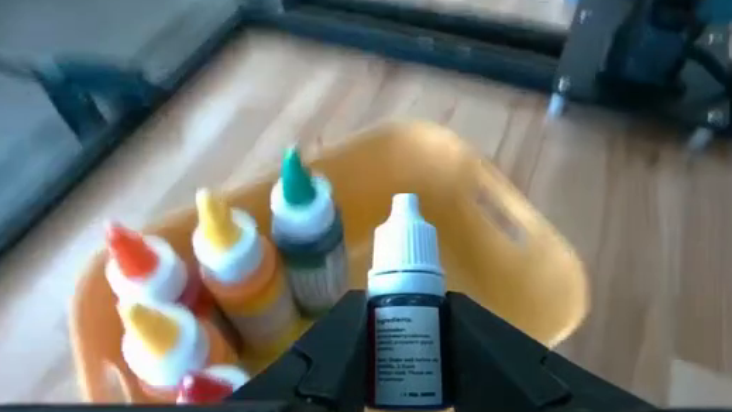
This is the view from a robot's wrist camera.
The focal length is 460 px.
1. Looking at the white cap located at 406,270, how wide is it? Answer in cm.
1.4 cm
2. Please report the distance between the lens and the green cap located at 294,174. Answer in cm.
19.1 cm
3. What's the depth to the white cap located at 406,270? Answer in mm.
100 mm
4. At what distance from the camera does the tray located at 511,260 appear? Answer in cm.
24.3 cm
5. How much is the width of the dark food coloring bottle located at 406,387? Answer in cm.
1.6 cm
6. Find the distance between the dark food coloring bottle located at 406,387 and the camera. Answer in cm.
8.9 cm
